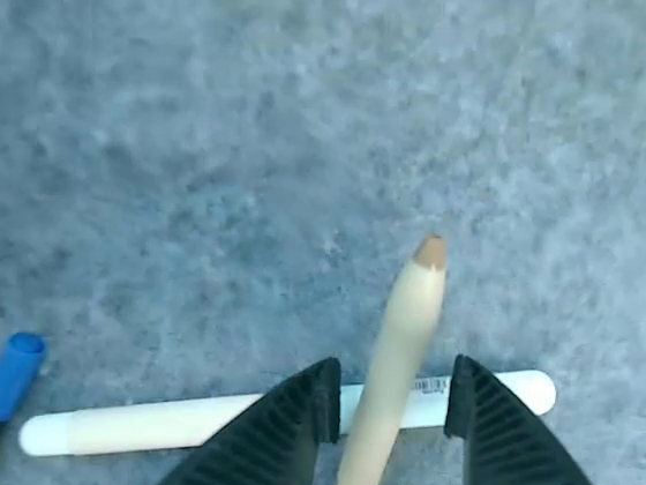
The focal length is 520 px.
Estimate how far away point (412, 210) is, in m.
0.125
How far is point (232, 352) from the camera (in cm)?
13.9
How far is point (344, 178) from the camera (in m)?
0.123
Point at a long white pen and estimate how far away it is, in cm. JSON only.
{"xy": [417, 295], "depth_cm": 10.4}
